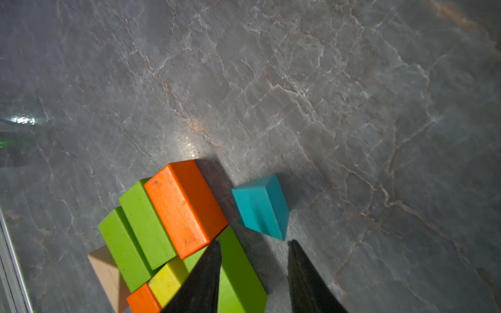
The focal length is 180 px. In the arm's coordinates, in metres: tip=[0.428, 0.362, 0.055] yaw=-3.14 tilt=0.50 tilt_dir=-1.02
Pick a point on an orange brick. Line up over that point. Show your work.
Orange brick: at (194, 220)
Going straight down, the gripper lands at: (260, 236)
Error right in the picture ≈ -0.046 m
Error up in the picture ≈ 0.006 m
Picture right, in the arm's axes = (cos(yaw), sin(yaw)) = (cos(-3.14), sin(-3.14)) = (-1.000, -0.002)
Picture up, in the arm's axes = (-sin(yaw), cos(yaw)) = (0.002, -1.000)
Move = error right · picture right + error up · picture up = -0.046 · (-1.000, -0.002) + 0.006 · (0.002, -1.000) = (0.046, -0.006) m
Target = tip + move = (0.428, 0.362) + (0.046, -0.006) = (0.474, 0.356) m
Distance to move = √(0.046² + (-0.006)²) = 0.046 m
Lined up before moving (within 0.02 m)? 0.046 ≥ 0.02, so no
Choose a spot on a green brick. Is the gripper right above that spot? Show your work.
Green brick: at (141, 214)
Going straight down, the gripper lands at: (260, 236)
Error right in the picture ≈ -0.092 m
Error up in the picture ≈ 0.004 m
Picture right, in the arm's axes = (cos(yaw), sin(yaw)) = (cos(-3.14), sin(-3.14)) = (-1.000, -0.002)
Picture up, in the arm's axes = (-sin(yaw), cos(yaw)) = (0.002, -1.000)
Move = error right · picture right + error up · picture up = -0.092 · (-1.000, -0.002) + 0.004 · (0.002, -1.000) = (0.092, -0.004) m
Target = tip + move = (0.428, 0.362) + (0.092, -0.004) = (0.520, 0.358) m
Distance to move = √(0.092² + (-0.004)²) = 0.092 m
Lined up (within 0.02 m)? 0.092 ≥ 0.02, so no
